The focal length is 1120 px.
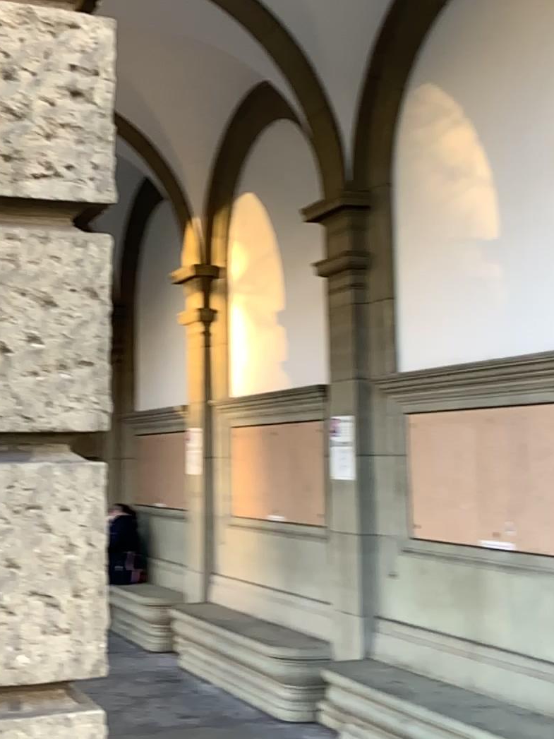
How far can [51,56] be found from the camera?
95.0 inches

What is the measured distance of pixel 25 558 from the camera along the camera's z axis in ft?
7.62

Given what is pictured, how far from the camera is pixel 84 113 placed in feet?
7.98

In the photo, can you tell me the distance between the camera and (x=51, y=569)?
234 cm

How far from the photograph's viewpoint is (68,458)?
2.37 metres

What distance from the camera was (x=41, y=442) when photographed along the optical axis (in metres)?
2.36

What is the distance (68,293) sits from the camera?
94.3 inches

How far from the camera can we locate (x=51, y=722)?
7.61ft
